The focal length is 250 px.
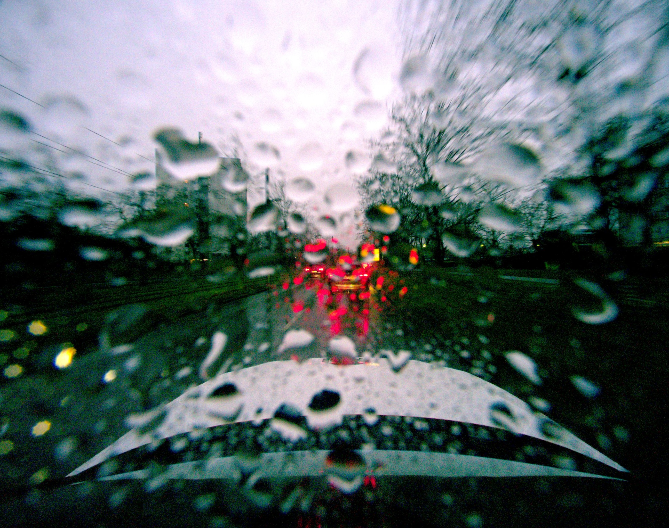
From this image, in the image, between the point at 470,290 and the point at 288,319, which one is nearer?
the point at 288,319

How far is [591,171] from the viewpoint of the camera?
4852mm

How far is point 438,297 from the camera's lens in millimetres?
9669

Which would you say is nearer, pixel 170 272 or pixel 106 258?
pixel 106 258

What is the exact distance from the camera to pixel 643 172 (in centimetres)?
482

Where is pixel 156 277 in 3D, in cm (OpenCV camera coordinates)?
(-2264, 187, 3108)

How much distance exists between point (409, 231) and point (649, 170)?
15424 millimetres

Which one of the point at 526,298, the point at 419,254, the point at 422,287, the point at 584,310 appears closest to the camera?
the point at 584,310

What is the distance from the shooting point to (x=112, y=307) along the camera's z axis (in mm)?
8732

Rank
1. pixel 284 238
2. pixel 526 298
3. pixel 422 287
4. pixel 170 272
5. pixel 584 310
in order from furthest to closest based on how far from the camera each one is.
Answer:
pixel 170 272 > pixel 284 238 > pixel 422 287 > pixel 526 298 > pixel 584 310

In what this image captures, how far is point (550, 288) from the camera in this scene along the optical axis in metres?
11.5

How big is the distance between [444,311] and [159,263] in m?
41.7

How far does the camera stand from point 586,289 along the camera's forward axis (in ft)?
34.5

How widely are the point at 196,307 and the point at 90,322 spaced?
251 cm

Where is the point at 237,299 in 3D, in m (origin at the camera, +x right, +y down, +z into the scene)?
(-4.39, 1.57, 10.84)

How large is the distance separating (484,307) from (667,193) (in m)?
31.8

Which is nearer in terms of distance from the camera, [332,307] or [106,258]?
[332,307]

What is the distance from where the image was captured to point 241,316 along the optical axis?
1337cm

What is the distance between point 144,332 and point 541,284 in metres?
16.8

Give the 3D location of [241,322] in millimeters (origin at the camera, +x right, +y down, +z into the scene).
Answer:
(-5235, 3148, 13370)

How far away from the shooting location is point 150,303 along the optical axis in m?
9.38

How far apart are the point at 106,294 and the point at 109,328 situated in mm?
10916

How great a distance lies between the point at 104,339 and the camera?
4987 millimetres
